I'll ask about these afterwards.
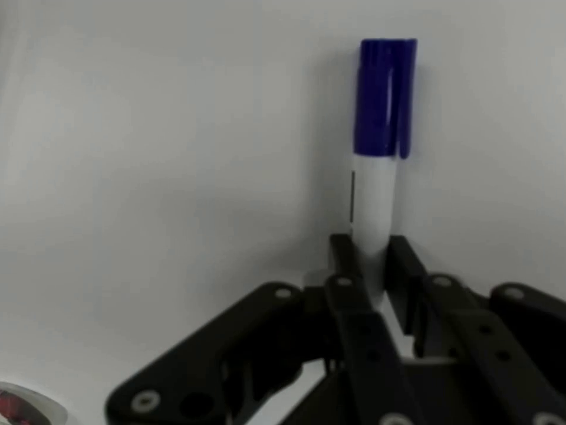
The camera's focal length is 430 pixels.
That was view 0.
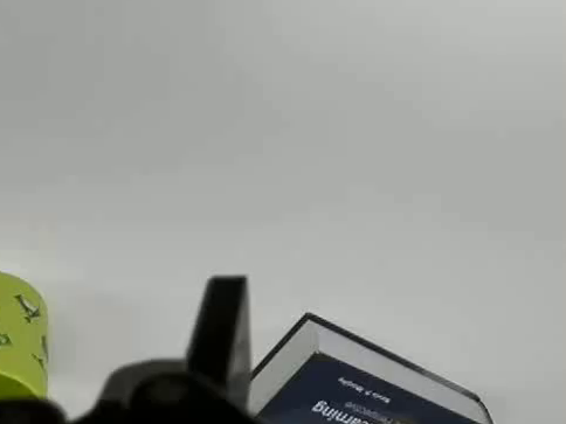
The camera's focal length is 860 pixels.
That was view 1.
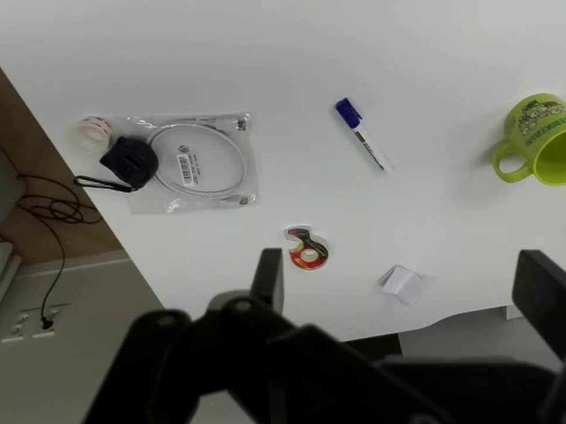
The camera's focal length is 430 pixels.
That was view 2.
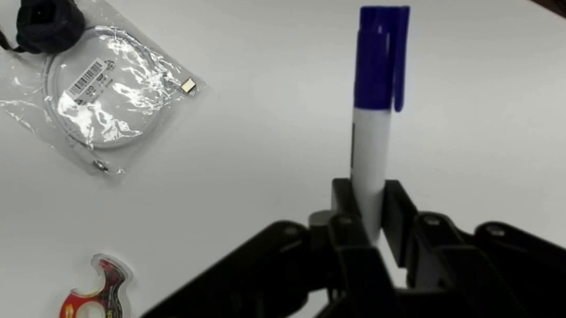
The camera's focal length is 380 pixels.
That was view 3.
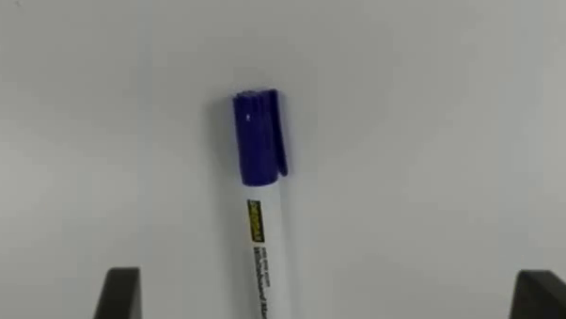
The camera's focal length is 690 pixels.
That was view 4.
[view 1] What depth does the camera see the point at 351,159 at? 60.0 centimeters
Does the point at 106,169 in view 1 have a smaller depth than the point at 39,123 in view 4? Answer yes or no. no
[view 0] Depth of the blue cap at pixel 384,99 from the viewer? 14.2 centimeters
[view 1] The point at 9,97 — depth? 52.1 centimeters
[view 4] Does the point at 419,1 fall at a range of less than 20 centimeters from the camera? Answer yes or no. no
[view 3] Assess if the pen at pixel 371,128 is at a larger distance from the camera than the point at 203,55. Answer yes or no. no
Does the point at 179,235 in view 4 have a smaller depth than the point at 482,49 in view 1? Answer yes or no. yes
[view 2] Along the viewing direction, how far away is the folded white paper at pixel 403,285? 77.7 centimeters
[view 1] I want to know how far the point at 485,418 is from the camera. 75.1 centimeters
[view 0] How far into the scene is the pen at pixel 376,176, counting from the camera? 15.0 centimeters
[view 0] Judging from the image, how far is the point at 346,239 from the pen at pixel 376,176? 2.6 centimeters
